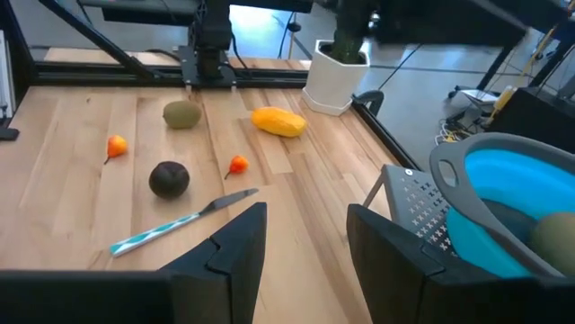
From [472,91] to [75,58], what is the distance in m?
3.357

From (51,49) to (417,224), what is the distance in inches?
34.29

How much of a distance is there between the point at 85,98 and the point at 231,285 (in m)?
0.683

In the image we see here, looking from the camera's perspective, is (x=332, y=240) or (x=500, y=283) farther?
(x=332, y=240)

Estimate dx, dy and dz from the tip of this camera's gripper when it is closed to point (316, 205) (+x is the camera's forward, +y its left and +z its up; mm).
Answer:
(394, -43, -53)

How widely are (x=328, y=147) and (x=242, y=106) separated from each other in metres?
0.224

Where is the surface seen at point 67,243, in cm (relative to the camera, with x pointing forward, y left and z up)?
(37.0, 27.9, -10.2)

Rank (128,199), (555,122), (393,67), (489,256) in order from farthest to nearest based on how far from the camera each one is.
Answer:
1. (393,67)
2. (555,122)
3. (128,199)
4. (489,256)

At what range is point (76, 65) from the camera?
2.103ft

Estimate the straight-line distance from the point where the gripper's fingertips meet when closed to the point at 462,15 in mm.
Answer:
156

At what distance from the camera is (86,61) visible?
0.681 m

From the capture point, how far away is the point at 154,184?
1.392 feet

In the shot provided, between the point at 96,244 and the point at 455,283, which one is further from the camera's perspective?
the point at 96,244

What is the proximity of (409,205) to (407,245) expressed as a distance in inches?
10.81

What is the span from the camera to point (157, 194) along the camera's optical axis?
0.432m

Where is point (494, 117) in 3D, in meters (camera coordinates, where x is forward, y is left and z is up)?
(2.203, -1.596, 0.354)

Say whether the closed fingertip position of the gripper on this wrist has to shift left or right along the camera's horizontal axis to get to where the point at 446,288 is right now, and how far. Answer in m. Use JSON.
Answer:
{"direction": "right", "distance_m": 0.018}

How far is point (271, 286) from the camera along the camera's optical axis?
38.3 cm

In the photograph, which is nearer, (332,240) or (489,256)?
(489,256)

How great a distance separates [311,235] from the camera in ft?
1.495

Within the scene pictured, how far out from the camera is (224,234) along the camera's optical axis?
7.7cm

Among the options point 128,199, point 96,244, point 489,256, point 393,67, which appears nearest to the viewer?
point 489,256

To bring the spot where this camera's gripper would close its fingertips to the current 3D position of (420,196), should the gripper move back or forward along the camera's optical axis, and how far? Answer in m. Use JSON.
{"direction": "forward", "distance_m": 0.228}

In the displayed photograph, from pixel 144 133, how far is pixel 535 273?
577mm

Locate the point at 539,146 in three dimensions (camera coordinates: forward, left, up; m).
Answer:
(0.306, -0.270, 0.019)

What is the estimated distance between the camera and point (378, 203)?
535 millimetres

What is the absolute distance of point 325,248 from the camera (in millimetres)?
443
